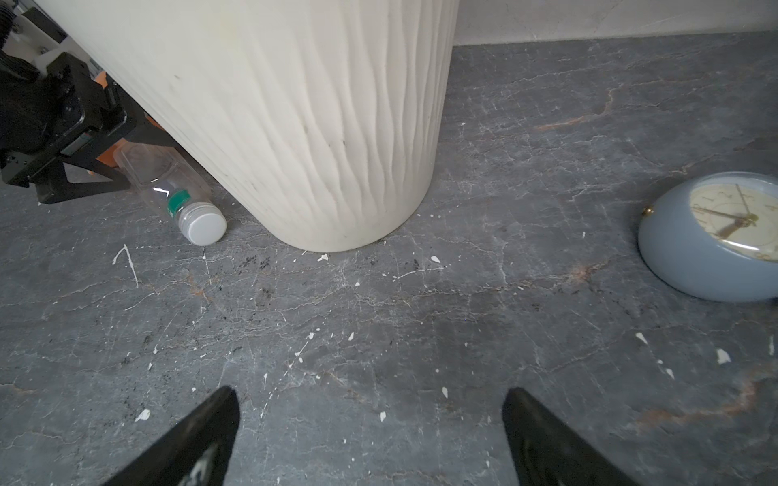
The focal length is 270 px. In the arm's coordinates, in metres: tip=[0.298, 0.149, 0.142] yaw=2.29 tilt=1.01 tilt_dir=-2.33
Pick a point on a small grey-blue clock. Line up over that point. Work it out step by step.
Small grey-blue clock: at (690, 215)
Spot straight below the gripper: (395, 407)
Offset right in the picture: about 0.218 m
Offset up in the picture: about 0.107 m
Picture right, in the arm's axes = (cos(yaw), sin(yaw)) = (cos(2.29), sin(2.29)) = (-0.659, 0.752)
Picture up, in the arm's axes = (-sin(yaw), cos(yaw)) = (-0.752, -0.659)
Move = offset right * picture right + offset up * picture up = 0.218 * (-0.659, 0.752) + 0.107 * (-0.752, -0.659) = (-0.224, 0.093) m
New position = tip + move = (0.298, 0.149) + (-0.224, 0.093) = (0.074, 0.242) m
Length of the move = sqrt((-0.224)^2 + 0.093^2) = 0.243 m
Already lined up (within 0.02 m)? 0.243 >= 0.02, so no
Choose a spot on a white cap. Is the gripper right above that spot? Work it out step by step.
White cap: at (201, 220)
Spot straight below the gripper: (395, 407)
Offset right in the picture: about -0.181 m
Offset up in the picture: about 0.153 m
Picture right, in the arm's axes = (cos(yaw), sin(yaw)) = (cos(2.29), sin(2.29)) = (-0.659, 0.752)
Picture up, in the arm's axes = (-sin(yaw), cos(yaw)) = (-0.752, -0.659)
Move = offset right * picture right + offset up * picture up = -0.181 * (-0.659, 0.752) + 0.153 * (-0.752, -0.659) = (0.004, -0.237) m
New position = tip + move = (0.298, 0.149) + (0.004, -0.237) = (0.302, -0.088) m
Length of the move = sqrt(0.004^2 + (-0.237)^2) = 0.237 m
Lined up (within 0.02 m)? 0.237 >= 0.02, so no
